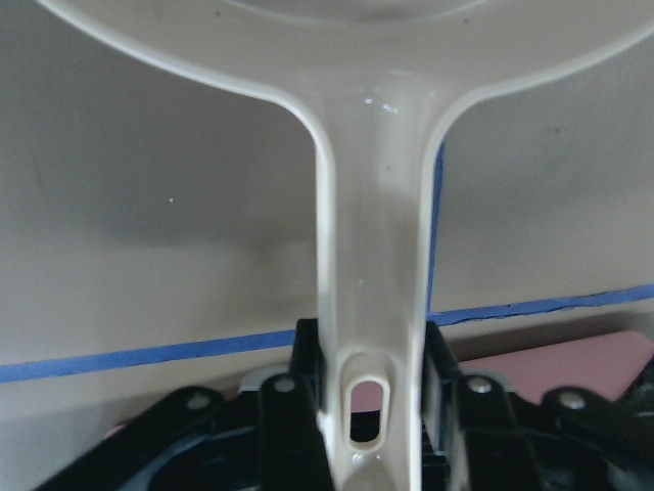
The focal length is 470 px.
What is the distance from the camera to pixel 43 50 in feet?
0.530

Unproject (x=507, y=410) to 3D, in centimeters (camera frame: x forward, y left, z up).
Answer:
(10.1, -3.8, -3.5)

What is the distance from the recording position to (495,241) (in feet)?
0.746

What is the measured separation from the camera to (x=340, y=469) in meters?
0.161

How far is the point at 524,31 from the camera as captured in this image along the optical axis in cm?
15.1

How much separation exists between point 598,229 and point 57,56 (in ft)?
0.804

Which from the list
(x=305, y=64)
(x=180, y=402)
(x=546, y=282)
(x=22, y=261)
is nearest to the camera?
(x=180, y=402)

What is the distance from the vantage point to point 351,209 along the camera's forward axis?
0.155 metres

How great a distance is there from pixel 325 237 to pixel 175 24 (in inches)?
3.03

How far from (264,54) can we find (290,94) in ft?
0.070

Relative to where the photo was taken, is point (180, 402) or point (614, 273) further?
point (614, 273)

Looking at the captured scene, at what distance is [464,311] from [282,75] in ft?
0.517

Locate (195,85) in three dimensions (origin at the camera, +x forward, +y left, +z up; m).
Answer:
(0.174, 0.049, 0.060)

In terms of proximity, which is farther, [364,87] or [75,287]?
[75,287]

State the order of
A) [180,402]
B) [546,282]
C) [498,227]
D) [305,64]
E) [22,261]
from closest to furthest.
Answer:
[180,402] → [305,64] → [22,261] → [498,227] → [546,282]

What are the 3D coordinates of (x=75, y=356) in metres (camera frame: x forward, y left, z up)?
(0.216, 0.116, -0.050)

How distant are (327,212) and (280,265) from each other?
0.227 feet

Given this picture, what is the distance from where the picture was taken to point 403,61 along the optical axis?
153 mm

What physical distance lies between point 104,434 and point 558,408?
21.7 centimetres

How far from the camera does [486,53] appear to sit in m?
0.148

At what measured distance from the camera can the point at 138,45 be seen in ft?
0.392

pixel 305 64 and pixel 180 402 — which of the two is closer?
pixel 180 402

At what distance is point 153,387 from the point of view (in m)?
0.231
